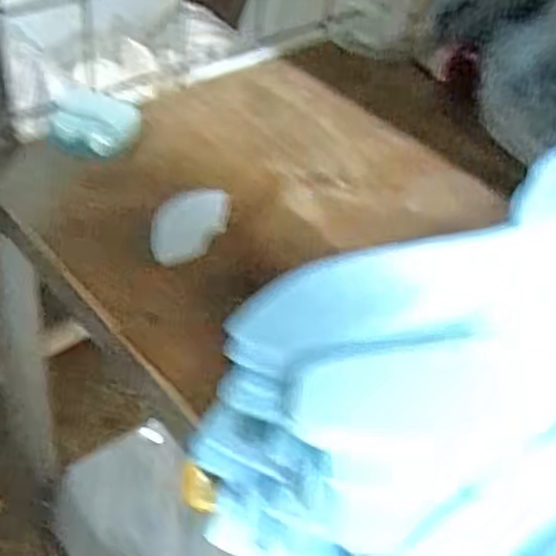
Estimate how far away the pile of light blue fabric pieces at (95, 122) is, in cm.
43.8
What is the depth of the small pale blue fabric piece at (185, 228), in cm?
39.9
